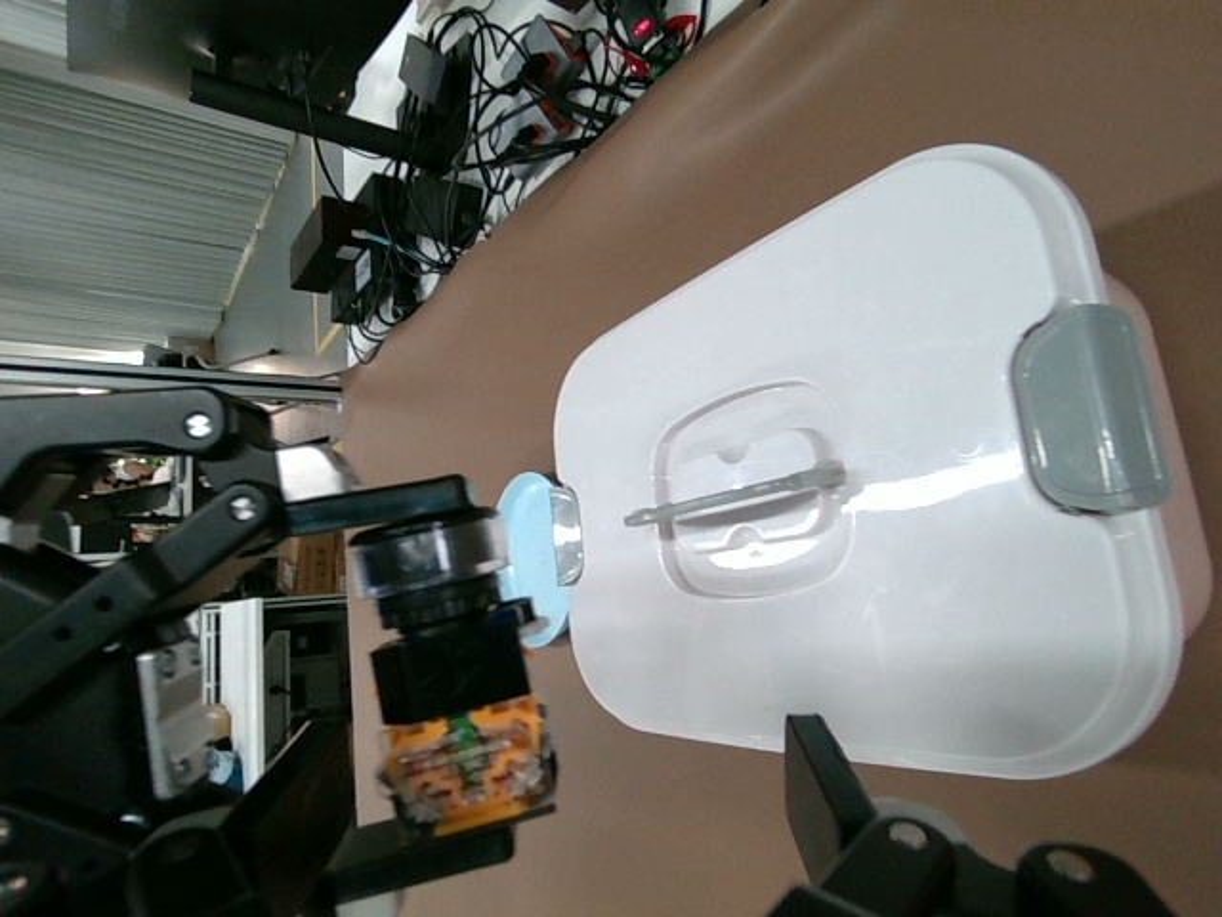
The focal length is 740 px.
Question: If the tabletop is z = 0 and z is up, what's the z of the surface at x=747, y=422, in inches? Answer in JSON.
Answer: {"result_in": 6.0}

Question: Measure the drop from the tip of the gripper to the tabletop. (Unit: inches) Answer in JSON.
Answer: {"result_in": 12.7}

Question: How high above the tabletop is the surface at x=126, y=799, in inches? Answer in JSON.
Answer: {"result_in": 15.8}

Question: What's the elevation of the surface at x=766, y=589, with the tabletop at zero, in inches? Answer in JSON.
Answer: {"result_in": 6.0}

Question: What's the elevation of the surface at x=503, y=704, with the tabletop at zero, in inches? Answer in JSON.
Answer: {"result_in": 12.9}

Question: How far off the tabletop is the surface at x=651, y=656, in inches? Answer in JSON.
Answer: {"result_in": 6.2}

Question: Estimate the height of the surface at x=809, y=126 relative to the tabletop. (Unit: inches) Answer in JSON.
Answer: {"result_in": 0.0}

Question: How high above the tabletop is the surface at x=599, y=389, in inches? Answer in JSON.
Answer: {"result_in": 6.1}

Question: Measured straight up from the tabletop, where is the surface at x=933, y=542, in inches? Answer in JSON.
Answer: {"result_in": 6.1}

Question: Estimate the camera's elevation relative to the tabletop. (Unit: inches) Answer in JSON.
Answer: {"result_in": 16.2}

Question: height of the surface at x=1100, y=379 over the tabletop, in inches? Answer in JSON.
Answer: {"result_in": 6.1}

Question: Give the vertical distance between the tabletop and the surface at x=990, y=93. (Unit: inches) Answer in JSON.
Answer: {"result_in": 0.0}

